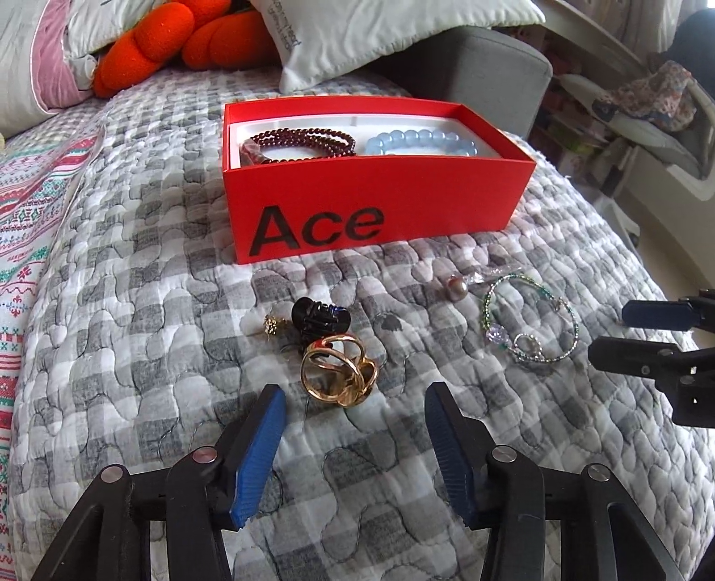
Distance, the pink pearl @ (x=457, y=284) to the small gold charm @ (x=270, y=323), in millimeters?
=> It comes to 94mm.
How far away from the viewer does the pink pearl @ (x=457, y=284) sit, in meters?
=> The pink pearl @ (x=457, y=284) sits about 0.164m away.
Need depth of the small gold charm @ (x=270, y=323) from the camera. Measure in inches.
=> 5.6in.
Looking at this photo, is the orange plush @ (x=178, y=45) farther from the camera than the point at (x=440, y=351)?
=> yes
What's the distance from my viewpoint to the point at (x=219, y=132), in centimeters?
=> The depth is 25.7cm.
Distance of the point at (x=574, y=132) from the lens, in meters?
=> Roughly 1.031m.
